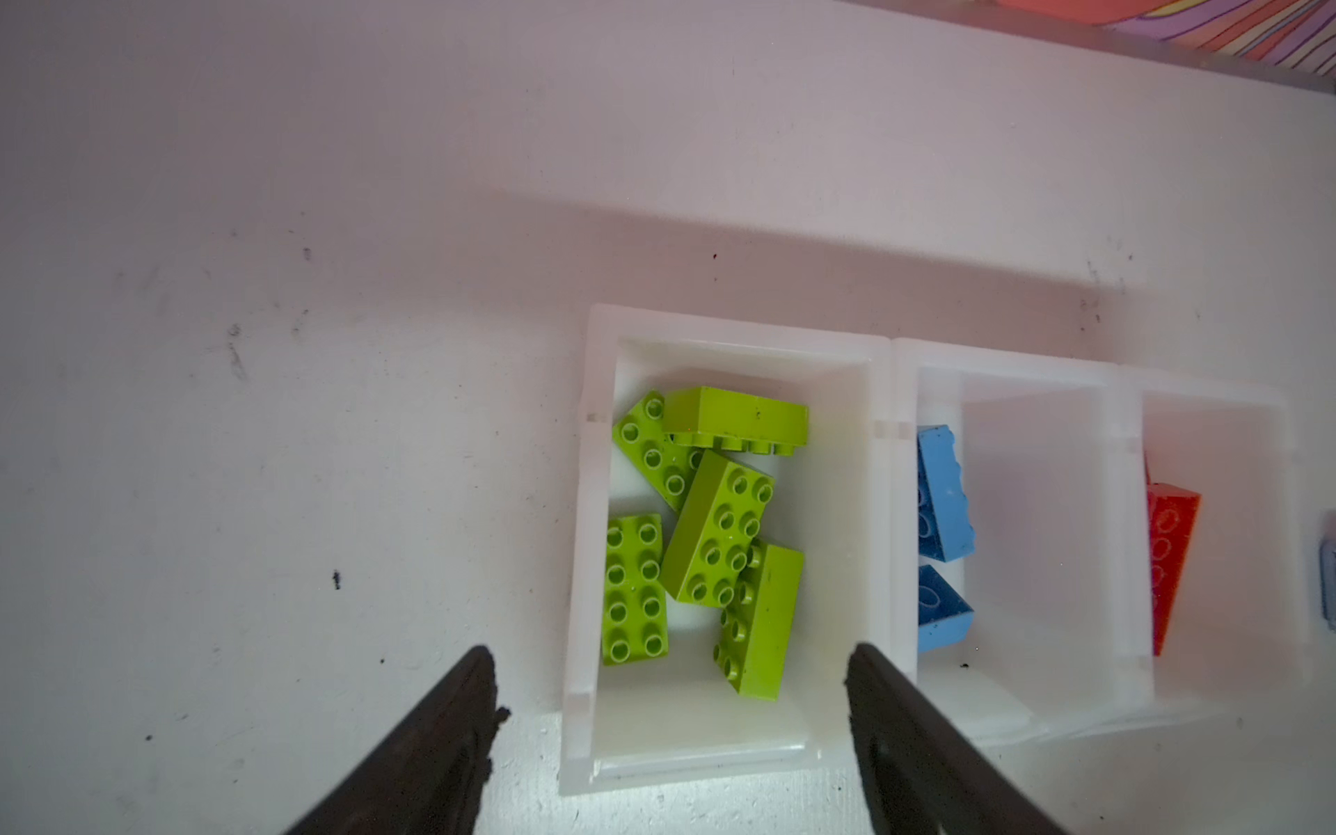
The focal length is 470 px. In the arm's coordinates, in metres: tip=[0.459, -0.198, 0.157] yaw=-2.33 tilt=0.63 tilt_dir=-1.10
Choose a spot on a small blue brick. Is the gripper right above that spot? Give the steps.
Small blue brick: pixel (943, 506)
Where the gripper would land: (600, 561)
Gap right in the picture ≈ 0.172 m
Gap up in the picture ≈ 0.022 m
Picture right, in the arm's axes = (cos(yaw), sin(yaw)) = (cos(-2.33), sin(-2.33)) = (-0.688, -0.725)
Picture up, in the arm's axes = (-sin(yaw), cos(yaw)) = (0.725, -0.688)
Move = gap right · picture right + gap up · picture up = 0.172 · (-0.688, -0.725) + 0.022 · (0.725, -0.688) = (-0.102, -0.140) m
New position = tip + move = (0.459, -0.198) + (-0.102, -0.140) = (0.357, -0.338) m
Distance to move = √((-0.102)² + (-0.140)²) = 0.173 m
Lined up (within 0.02 m)? 0.173 ≥ 0.02, so no
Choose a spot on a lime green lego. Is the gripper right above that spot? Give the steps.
Lime green lego: pixel (749, 650)
Where the gripper would land: (600, 561)
Gap right in the picture ≈ 0.066 m
Gap up in the picture ≈ -0.037 m
Picture right, in the arm's axes = (cos(yaw), sin(yaw)) = (cos(-2.33), sin(-2.33)) = (-0.688, -0.725)
Picture up, in the arm's axes = (-sin(yaw), cos(yaw)) = (0.725, -0.688)
Move = gap right · picture right + gap up · picture up = 0.066 · (-0.688, -0.725) + (-0.037) · (0.725, -0.688) = (-0.072, -0.022) m
New position = tip + move = (0.459, -0.198) + (-0.072, -0.022) = (0.387, -0.220) m
Distance to move = √((-0.072)² + (-0.022)²) = 0.075 m
Lined up (within 0.02 m)? 0.075 ≥ 0.02, so no
